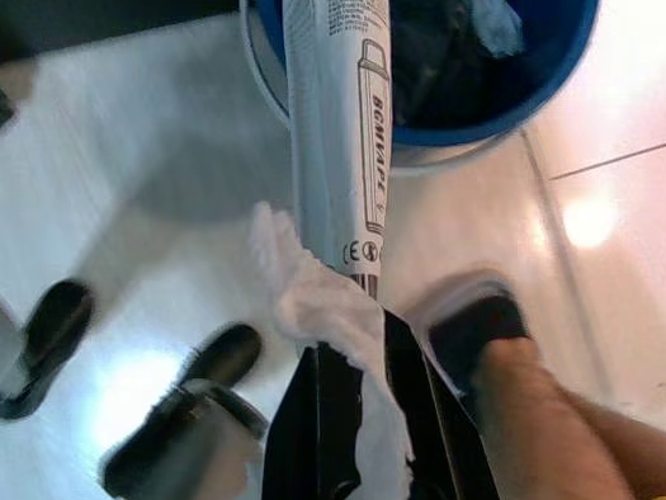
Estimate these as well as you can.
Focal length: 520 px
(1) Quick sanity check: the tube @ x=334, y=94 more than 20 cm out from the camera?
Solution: No.
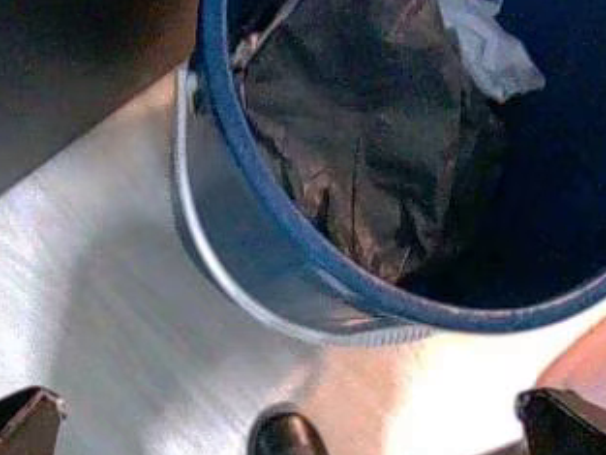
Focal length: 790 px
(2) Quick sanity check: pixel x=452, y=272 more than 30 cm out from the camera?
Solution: Yes.
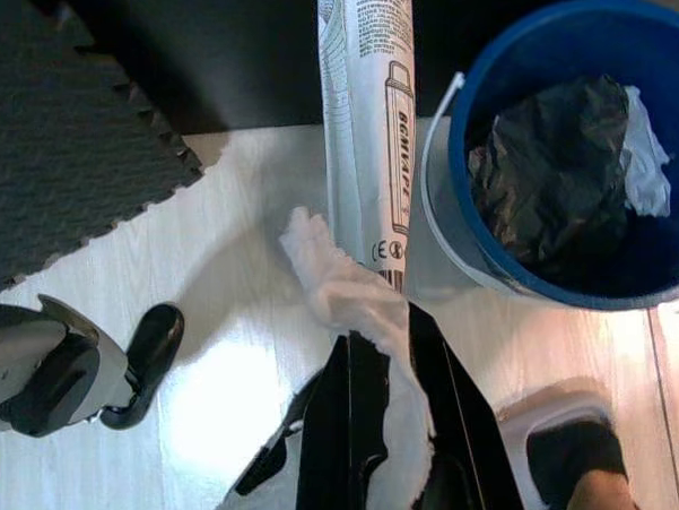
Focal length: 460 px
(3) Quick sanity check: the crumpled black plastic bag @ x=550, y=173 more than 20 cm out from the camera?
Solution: Yes.
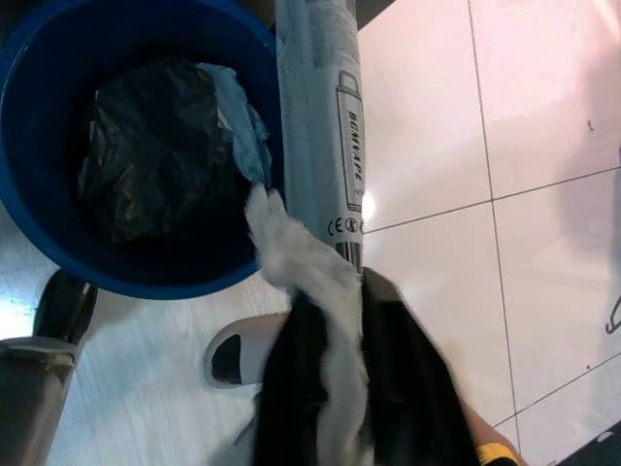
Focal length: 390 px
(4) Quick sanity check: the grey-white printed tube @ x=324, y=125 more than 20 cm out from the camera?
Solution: No.
